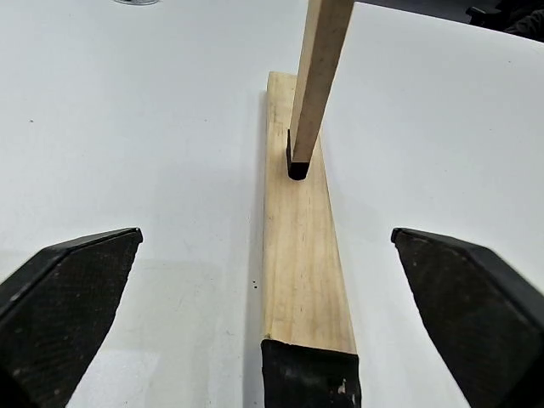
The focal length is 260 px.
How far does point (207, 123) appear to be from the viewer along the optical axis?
19.6 centimetres

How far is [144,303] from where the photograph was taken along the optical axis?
0.118 m

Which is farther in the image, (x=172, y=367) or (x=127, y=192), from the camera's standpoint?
(x=127, y=192)

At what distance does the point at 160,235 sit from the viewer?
13.9 centimetres

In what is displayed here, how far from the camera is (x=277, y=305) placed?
98mm

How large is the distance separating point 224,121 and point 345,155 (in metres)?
0.098

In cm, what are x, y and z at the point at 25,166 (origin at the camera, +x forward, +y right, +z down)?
(14.9, -14.1, -3.2)

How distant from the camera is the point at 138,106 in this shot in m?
0.193

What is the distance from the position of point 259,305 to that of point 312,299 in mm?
34

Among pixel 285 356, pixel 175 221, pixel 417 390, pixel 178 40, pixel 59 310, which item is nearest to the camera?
pixel 59 310

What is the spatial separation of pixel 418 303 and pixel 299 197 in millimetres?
69

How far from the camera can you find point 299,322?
0.312 ft

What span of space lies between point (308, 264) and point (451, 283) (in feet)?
0.173

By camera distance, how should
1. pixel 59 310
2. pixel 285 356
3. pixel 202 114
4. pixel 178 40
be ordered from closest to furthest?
pixel 59 310 → pixel 285 356 → pixel 202 114 → pixel 178 40

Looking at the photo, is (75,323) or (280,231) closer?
(75,323)

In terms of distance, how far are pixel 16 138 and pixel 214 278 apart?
154mm

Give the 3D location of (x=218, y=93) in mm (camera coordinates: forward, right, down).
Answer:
(220, -42, -109)

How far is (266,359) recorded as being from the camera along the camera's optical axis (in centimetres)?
8.5

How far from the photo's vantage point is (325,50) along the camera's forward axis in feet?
0.292

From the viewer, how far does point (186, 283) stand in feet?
0.413

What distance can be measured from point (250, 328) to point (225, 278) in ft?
0.089

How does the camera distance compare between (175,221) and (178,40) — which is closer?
(175,221)

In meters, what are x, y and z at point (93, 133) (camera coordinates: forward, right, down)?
(0.171, -0.116, -0.058)
